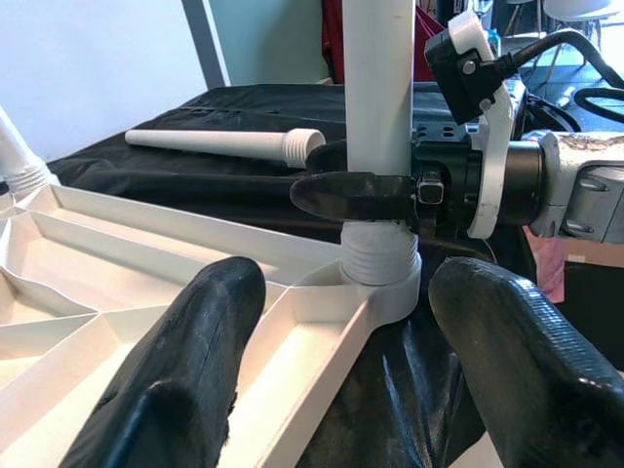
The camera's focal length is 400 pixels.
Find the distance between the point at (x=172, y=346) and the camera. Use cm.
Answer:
6.3
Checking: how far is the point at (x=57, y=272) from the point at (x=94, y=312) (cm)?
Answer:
11.0
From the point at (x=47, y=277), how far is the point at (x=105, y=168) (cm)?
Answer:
23.5
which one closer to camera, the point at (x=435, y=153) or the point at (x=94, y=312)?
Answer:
point at (x=435, y=153)
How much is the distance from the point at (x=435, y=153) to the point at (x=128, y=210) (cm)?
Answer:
30.9
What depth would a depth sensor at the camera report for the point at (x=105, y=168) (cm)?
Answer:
53.1
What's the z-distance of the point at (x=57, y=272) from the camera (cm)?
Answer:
34.6
